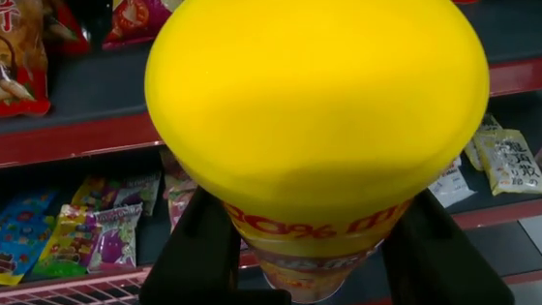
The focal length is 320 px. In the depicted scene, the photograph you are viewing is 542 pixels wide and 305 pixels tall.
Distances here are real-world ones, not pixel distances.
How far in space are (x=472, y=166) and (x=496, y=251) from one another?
0.45m

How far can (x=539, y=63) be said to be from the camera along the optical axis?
373 mm

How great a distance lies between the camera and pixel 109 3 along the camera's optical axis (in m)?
0.53

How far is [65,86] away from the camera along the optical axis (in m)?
0.43

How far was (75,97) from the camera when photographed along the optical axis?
1.327ft

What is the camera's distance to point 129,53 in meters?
0.48

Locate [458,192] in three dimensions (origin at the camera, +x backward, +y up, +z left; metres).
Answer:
(-0.710, -0.093, -0.437)

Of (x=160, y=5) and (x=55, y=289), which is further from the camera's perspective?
(x=55, y=289)

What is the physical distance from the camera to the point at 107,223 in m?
0.73

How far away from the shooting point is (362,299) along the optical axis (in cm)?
96.4

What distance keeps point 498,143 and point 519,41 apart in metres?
0.48

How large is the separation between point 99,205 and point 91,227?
6.1 centimetres

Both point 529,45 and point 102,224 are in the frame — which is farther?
point 102,224

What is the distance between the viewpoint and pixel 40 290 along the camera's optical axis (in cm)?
68.2

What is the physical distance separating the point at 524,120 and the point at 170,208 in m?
0.97

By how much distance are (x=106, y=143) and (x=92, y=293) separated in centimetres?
52.5

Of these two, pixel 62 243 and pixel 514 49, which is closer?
pixel 514 49

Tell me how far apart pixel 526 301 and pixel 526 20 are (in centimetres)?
100.3

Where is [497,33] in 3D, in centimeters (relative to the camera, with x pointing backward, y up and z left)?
(-41.3, 16.2, -30.9)

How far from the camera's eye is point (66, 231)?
74.1cm

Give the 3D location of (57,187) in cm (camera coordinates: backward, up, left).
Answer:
(-84.7, -9.3, 56.5)
